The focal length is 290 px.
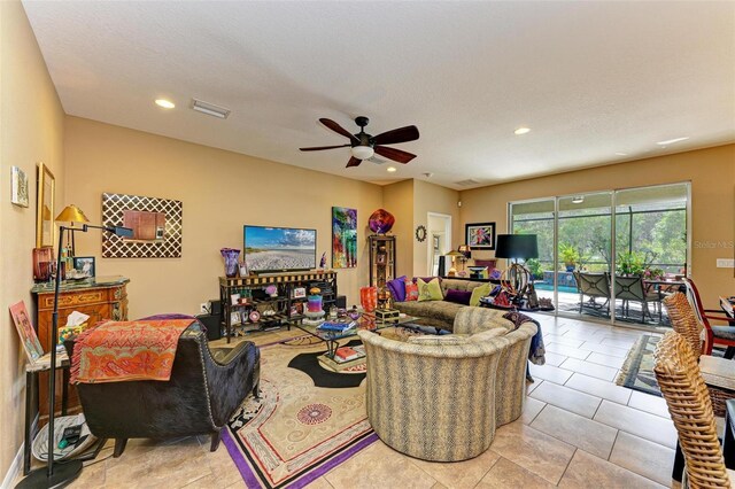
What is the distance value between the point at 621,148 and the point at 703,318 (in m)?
2.70

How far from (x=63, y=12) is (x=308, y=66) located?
5.28 ft

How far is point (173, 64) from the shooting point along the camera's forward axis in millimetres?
2475

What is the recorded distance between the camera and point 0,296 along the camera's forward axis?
1604 millimetres

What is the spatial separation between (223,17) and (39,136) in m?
1.83

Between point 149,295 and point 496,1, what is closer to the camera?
point 496,1

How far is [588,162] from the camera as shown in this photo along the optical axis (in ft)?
16.9

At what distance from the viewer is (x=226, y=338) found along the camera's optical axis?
4250 millimetres

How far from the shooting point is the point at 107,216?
366cm

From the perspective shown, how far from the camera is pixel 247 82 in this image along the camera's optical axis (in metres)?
2.72

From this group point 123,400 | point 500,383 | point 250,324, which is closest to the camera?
point 123,400

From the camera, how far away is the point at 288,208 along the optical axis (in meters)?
5.39

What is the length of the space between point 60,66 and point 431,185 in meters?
5.93

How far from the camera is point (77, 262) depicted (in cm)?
330

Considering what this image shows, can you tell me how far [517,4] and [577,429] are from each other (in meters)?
3.04

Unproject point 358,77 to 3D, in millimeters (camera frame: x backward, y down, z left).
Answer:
(-2625, -1506, 78)

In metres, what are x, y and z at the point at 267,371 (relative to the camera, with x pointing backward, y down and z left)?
(-3.21, 1.40, 1.11)

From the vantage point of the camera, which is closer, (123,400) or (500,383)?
(123,400)

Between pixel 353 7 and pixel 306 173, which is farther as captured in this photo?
pixel 306 173

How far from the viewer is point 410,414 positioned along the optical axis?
6.21 feet

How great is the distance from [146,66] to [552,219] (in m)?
6.85

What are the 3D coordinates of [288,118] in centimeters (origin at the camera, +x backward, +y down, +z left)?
(-347, -150, 94)

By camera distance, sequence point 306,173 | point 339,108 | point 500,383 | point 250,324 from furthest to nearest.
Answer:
point 306,173
point 250,324
point 339,108
point 500,383
